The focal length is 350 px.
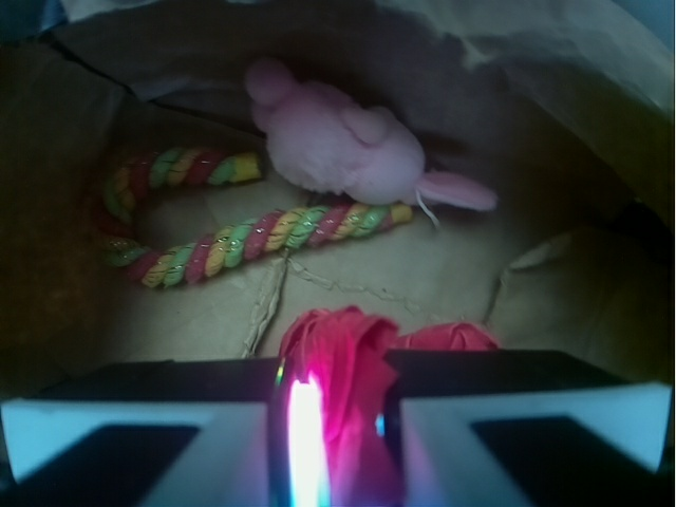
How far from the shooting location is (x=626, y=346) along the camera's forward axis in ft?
0.492

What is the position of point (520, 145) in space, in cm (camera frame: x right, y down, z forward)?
(8.8, -5.0, 15.0)

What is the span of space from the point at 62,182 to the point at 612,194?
25.1 centimetres

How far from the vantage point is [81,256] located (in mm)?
171

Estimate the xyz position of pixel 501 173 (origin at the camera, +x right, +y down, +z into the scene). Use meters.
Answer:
(0.087, -0.040, 0.164)

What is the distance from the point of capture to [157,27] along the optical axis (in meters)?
0.112

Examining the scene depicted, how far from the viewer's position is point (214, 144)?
0.174 meters

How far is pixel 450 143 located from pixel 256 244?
0.101 meters

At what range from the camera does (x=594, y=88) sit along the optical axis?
0.089 m

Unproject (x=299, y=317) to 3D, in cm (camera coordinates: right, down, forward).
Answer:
(-1.1, 3.0, 17.3)

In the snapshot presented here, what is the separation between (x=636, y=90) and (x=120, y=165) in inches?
7.61

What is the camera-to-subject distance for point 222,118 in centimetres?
17.4

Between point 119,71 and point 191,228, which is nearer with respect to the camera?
point 119,71

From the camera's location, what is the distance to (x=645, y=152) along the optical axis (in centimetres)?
9.1

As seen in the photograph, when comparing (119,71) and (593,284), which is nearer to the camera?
(119,71)

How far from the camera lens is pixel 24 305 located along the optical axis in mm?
152

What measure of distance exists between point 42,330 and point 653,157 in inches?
9.98

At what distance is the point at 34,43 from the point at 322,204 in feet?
0.416

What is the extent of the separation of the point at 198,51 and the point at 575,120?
13.5 centimetres

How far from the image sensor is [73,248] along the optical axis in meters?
0.168
